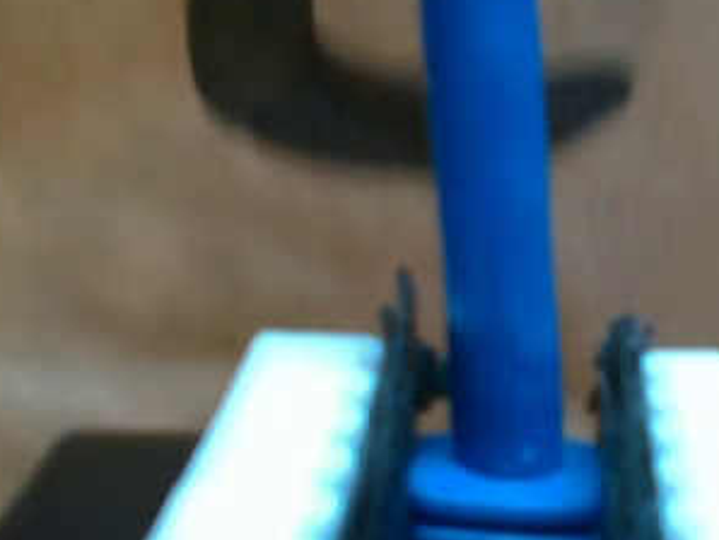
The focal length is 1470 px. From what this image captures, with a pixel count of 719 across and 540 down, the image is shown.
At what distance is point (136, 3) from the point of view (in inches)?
7.31

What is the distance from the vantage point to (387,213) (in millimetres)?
190

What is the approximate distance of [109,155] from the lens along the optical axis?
0.19 m

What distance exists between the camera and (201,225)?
193 millimetres

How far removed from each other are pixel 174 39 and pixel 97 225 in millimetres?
26

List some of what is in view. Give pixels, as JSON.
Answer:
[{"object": "cable", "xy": [488, 172]}]

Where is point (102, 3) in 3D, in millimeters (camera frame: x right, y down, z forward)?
(-30, -32, 186)

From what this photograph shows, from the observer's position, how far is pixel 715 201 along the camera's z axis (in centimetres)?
18.5

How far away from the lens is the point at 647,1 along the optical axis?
0.18m

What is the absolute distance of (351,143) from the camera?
0.19 m

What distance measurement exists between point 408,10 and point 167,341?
0.06 m

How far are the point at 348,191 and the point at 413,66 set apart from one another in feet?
0.06

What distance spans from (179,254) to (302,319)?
18 millimetres

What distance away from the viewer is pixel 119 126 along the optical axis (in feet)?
0.63

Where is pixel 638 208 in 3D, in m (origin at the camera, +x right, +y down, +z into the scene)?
(0.036, -0.008, 0.187)
